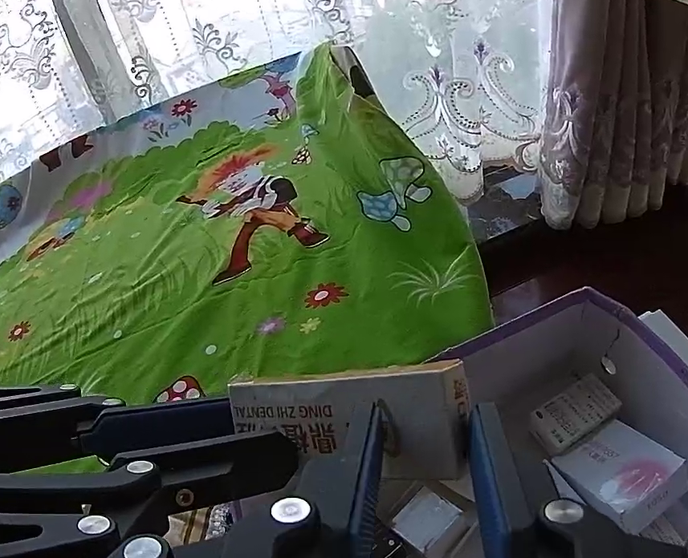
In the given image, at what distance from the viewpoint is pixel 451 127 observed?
3.422ft

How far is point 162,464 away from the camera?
117mm

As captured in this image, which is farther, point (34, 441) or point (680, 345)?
point (680, 345)

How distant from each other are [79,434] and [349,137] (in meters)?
0.433

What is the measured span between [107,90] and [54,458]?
81.0 centimetres

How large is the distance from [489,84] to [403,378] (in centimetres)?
104.7

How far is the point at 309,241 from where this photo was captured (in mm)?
477

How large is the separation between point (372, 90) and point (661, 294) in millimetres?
919

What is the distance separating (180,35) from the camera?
2.454ft

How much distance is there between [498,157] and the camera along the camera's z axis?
3.833 feet

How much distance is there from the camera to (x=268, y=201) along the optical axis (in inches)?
21.66

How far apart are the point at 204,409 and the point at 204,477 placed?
0.141 feet

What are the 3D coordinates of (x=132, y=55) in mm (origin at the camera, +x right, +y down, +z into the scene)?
(-376, -380, 739)

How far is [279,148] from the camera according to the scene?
640 mm

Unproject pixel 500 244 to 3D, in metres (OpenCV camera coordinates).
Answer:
(0.387, -0.086, 1.185)

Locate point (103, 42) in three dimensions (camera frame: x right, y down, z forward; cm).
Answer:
(-44.2, -41.3, 73.4)

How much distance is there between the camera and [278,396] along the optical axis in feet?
0.475

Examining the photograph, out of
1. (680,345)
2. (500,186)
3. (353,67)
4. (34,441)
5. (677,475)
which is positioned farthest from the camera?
(500,186)

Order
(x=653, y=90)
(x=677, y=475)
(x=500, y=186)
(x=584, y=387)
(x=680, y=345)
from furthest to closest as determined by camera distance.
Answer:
(x=500, y=186)
(x=653, y=90)
(x=680, y=345)
(x=584, y=387)
(x=677, y=475)

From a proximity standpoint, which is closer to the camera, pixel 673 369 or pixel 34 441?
pixel 34 441

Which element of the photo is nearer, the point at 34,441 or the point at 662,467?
the point at 34,441

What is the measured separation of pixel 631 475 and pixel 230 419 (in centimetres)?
27.8

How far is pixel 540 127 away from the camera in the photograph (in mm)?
1110
